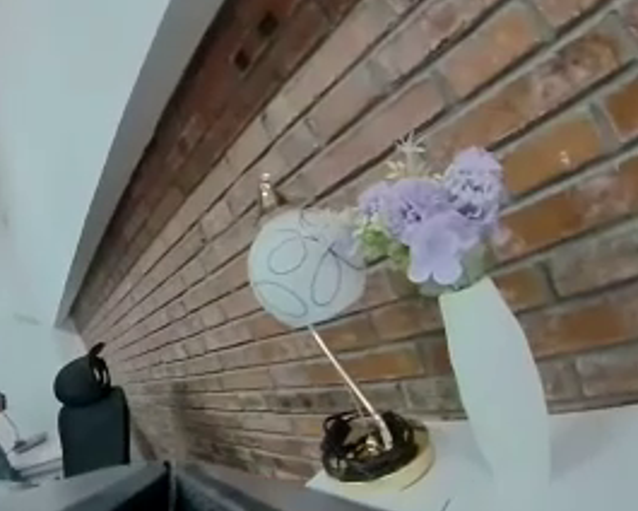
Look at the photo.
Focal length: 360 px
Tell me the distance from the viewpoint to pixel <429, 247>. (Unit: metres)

~0.286 metres

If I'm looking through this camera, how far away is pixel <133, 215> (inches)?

~38.0 inches

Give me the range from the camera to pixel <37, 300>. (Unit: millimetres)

~1973 millimetres

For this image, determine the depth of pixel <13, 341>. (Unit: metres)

~1.822 metres

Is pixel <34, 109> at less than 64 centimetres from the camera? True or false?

False

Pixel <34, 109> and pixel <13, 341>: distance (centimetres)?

~186.0 centimetres

